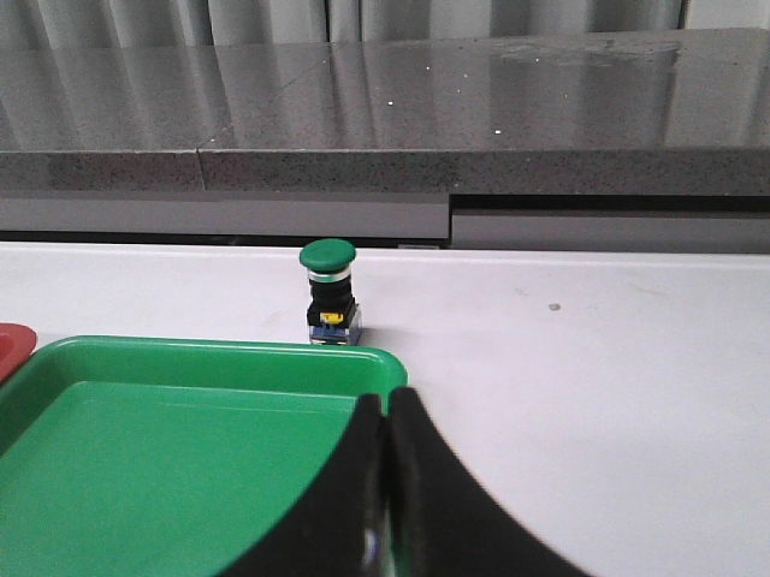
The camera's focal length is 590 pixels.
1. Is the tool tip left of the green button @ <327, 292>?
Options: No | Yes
No
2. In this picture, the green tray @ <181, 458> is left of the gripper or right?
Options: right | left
left
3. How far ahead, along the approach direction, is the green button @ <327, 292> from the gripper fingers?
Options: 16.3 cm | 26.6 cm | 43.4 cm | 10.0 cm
26.6 cm
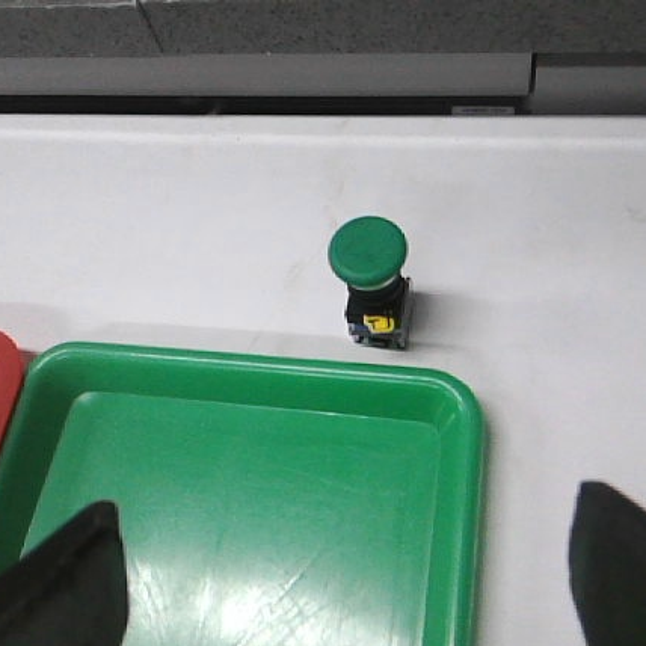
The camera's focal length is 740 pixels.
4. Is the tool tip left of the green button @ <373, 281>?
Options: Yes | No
Yes
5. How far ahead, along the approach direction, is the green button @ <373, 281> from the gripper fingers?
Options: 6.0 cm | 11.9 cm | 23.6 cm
23.6 cm
